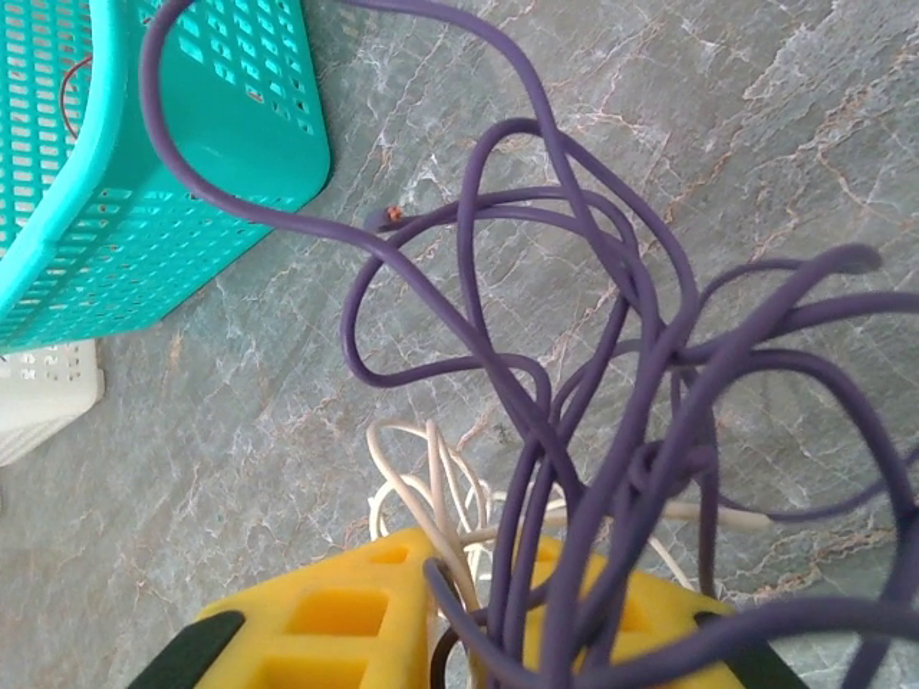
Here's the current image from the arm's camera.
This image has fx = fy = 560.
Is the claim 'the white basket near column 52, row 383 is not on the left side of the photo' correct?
no

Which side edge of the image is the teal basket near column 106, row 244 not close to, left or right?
right

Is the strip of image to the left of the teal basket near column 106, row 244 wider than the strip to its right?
no

